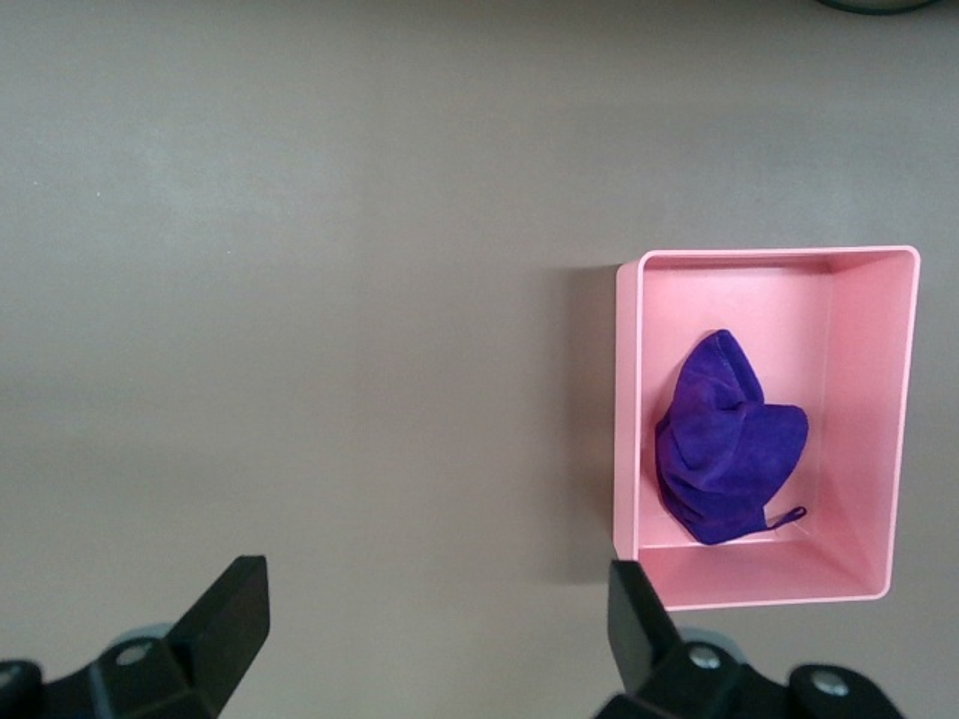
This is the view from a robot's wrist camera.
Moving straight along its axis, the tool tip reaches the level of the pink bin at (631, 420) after 34.7 centimetres.
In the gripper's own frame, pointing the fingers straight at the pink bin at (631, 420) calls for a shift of 14.6 centimetres right and 3.2 centimetres down.
